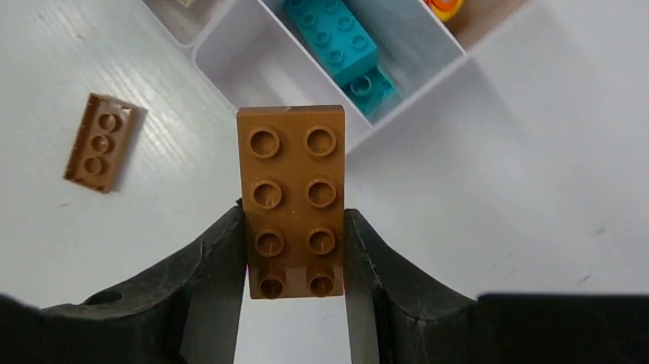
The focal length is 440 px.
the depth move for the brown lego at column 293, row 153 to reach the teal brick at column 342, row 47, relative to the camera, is farther
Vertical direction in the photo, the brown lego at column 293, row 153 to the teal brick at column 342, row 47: up.
